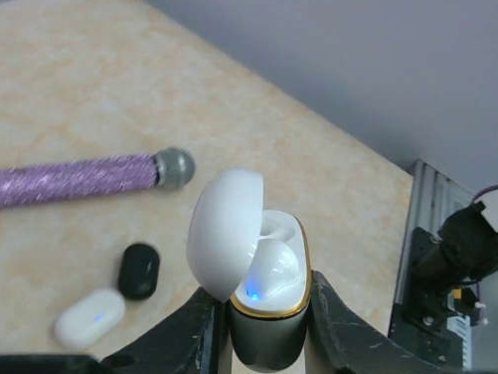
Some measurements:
Quick one: depth of the charging case at (x=247, y=241) in inches? Digits only.
4
Along whichever side is longest, how long is the charging case at (x=247, y=241) in inches? Digits only.
2
Distance of the purple microphone at (x=66, y=181) from the lens in inches? Digits only.
18
